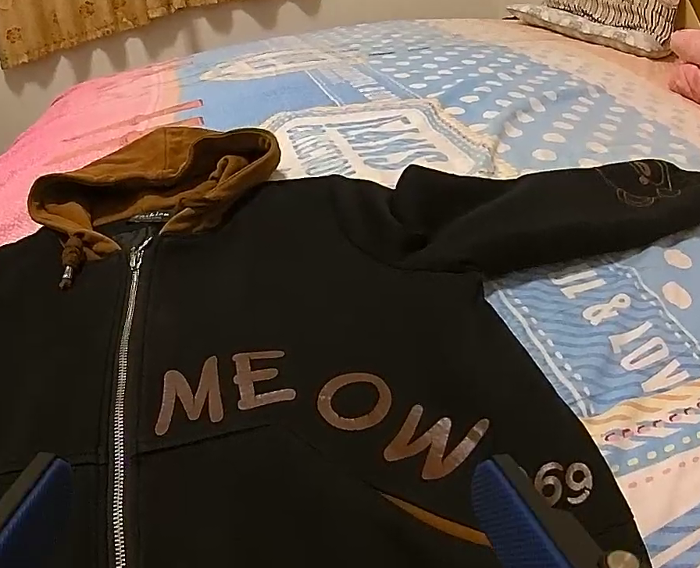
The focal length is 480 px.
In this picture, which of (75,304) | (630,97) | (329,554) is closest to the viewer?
(329,554)

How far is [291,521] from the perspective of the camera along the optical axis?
0.644 feet

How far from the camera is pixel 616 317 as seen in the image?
30.0 cm

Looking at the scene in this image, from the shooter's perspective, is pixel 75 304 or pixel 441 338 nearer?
pixel 441 338

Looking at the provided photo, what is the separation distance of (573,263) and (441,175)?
0.13 m

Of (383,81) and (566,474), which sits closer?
(566,474)

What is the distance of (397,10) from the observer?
197.8 cm

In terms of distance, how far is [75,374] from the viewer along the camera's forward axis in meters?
0.27

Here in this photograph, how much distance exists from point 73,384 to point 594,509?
0.30m

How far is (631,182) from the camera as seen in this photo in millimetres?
420

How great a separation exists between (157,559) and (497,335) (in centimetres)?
21.9

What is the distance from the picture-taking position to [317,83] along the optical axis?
2.567 ft

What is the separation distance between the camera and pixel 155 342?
0.953 feet

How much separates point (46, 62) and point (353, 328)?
85.60 inches

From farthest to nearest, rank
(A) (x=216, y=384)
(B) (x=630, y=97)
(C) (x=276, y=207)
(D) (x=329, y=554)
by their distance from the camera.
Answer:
(B) (x=630, y=97)
(C) (x=276, y=207)
(A) (x=216, y=384)
(D) (x=329, y=554)

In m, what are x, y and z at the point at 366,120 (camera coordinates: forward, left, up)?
(0.614, -0.026, 0.217)

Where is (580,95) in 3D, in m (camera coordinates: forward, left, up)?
(0.687, -0.390, 0.311)

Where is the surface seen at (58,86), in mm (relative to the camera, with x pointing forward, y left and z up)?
(1755, 1270, 939)

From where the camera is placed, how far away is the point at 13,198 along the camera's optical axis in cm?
53.7

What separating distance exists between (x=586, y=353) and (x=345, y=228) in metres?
0.20

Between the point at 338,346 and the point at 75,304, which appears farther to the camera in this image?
the point at 75,304

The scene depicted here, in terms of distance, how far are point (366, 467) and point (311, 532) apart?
40 millimetres

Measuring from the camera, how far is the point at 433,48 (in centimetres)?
97.3
